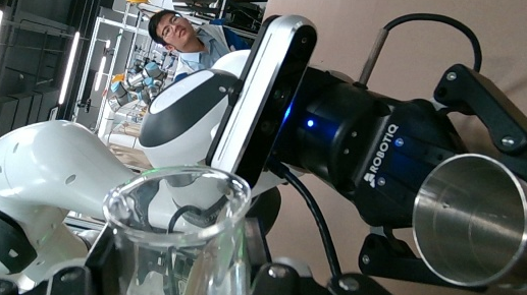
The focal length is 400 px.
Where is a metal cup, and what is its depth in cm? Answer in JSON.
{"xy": [472, 210], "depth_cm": 16.3}
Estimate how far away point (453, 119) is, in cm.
37.2
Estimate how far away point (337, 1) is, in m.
0.759
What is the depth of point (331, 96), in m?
0.293
